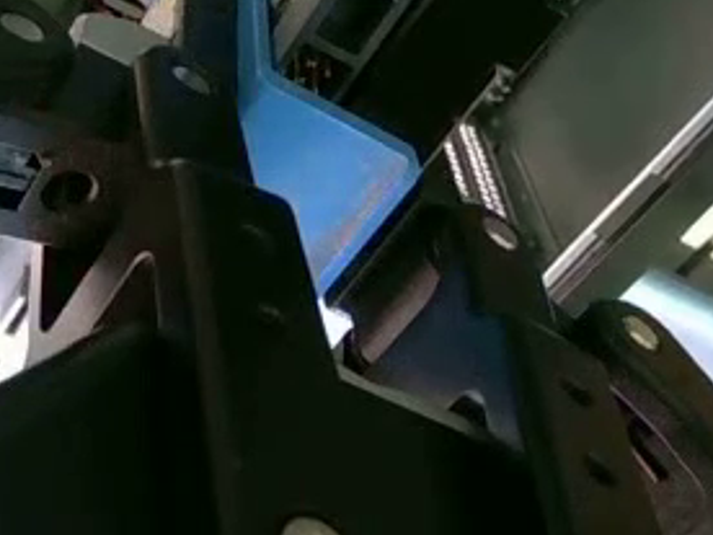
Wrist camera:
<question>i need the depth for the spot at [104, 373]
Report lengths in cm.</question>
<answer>8.0 cm</answer>
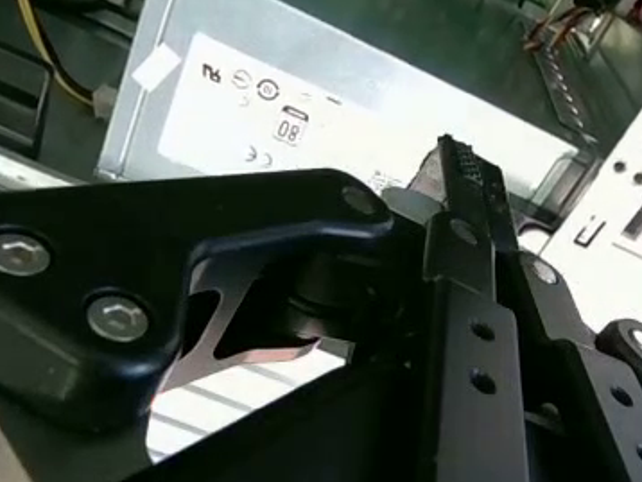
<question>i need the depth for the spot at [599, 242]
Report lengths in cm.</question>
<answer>21.2 cm</answer>
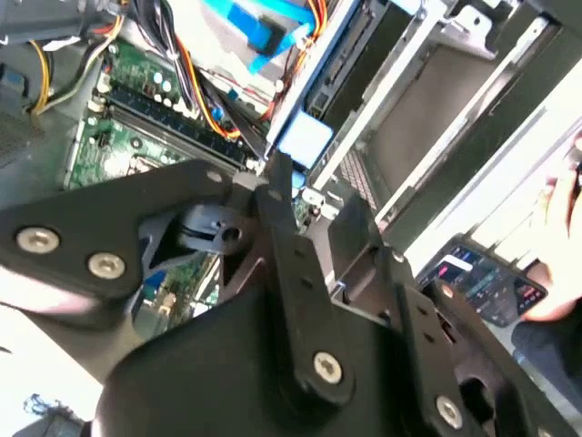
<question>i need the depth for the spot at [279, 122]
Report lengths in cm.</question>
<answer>20.7 cm</answer>
